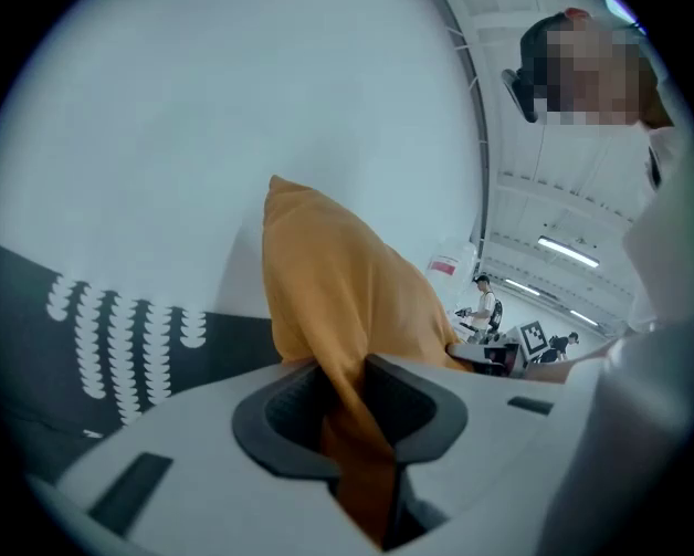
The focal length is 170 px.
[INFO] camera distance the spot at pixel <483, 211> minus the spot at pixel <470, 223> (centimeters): 61
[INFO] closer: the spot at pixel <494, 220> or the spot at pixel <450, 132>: spot at pixel <450, 132>
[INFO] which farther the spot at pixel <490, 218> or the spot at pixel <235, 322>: spot at pixel <490, 218>
